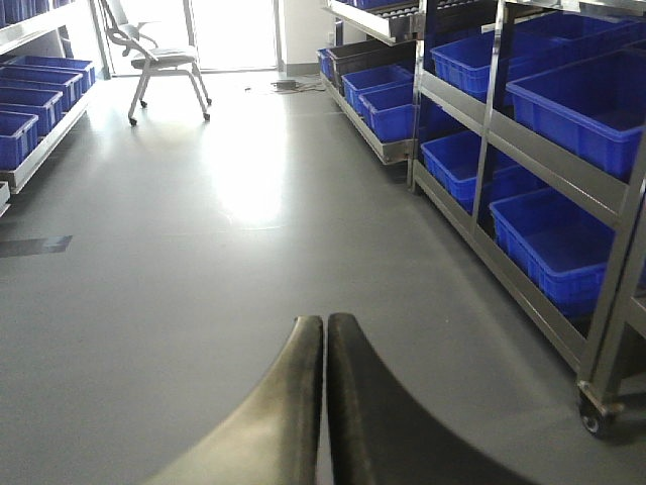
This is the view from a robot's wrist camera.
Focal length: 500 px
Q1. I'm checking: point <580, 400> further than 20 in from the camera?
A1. Yes.

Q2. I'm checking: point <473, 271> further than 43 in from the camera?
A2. Yes.

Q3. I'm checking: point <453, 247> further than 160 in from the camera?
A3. No.

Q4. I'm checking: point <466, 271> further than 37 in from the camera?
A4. Yes.

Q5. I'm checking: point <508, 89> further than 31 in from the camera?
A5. Yes.

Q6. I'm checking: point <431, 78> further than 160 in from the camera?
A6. No.

